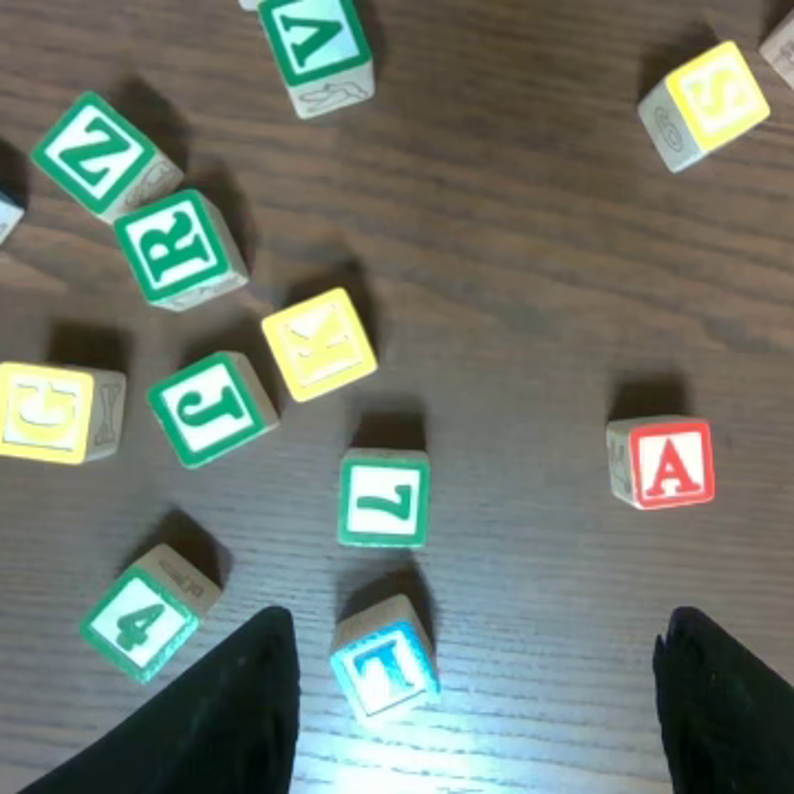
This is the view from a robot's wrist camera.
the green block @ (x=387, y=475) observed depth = 24.1cm
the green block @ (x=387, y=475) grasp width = 2.9cm
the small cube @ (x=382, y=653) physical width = 3.3cm
